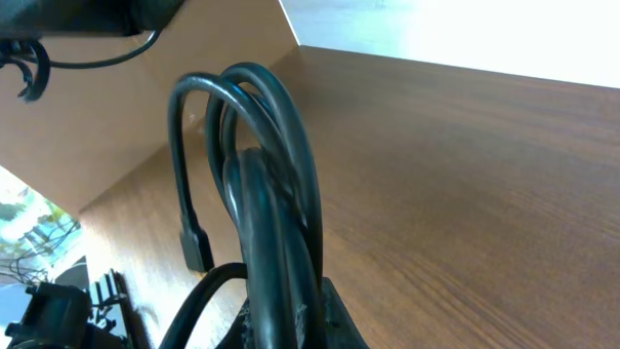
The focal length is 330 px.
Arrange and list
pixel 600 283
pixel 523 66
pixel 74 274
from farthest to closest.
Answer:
pixel 74 274
pixel 523 66
pixel 600 283

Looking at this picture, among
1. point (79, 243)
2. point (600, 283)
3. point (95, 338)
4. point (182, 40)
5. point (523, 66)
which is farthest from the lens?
point (79, 243)

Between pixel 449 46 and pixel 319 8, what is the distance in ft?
1.267

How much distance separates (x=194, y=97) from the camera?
939 mm

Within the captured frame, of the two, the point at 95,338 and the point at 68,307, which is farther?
the point at 95,338

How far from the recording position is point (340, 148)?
62.9 centimetres

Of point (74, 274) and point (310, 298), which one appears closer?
point (310, 298)

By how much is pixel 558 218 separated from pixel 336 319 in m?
0.425

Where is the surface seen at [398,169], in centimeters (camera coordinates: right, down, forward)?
(14.0, -0.7, 53.4)

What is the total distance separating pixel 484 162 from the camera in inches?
18.90

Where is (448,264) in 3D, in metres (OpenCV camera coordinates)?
(0.164, 0.107, 0.397)

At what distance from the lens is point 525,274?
358 millimetres

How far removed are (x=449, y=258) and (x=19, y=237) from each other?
268.6 centimetres

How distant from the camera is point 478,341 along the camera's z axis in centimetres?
33.2

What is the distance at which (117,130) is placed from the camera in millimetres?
855

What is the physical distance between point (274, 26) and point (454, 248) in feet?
2.818

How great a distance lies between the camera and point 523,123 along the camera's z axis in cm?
50.2

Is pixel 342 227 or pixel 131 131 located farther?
pixel 131 131

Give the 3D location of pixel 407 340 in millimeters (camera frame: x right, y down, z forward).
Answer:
(104, 178, 357)

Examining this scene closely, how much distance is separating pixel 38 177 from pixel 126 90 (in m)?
0.294

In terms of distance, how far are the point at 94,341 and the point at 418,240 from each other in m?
0.433

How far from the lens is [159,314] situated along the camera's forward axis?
1.685ft

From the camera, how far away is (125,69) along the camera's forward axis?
819 millimetres
